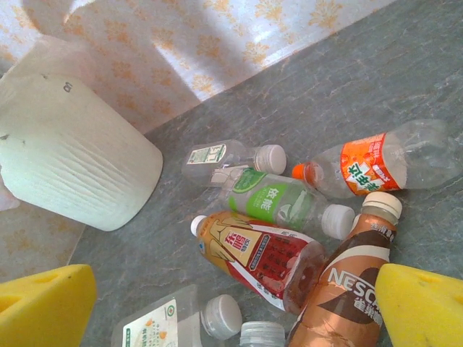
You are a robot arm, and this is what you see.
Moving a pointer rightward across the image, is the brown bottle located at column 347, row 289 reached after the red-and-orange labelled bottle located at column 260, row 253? yes
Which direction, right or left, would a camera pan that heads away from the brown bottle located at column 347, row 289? left
